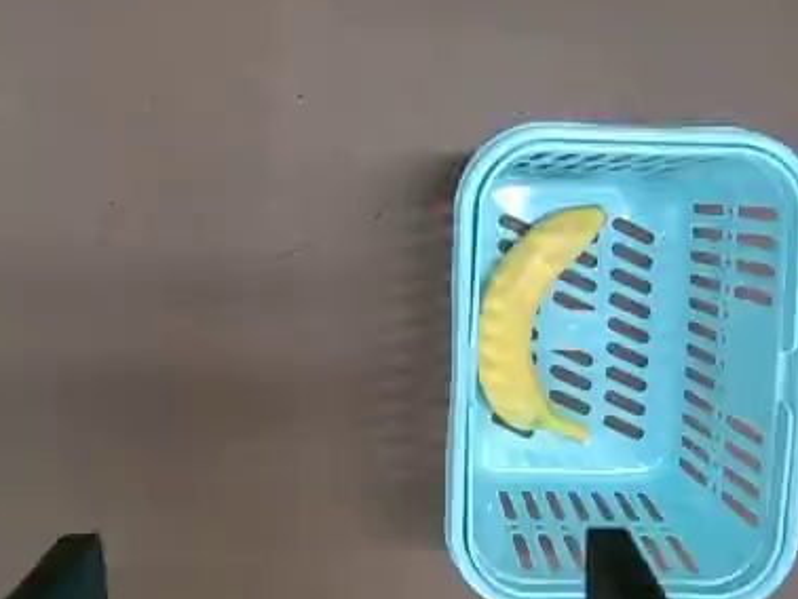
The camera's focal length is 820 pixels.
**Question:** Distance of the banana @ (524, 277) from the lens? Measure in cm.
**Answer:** 55.8 centimeters

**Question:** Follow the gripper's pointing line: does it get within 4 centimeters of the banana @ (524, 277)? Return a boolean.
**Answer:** false

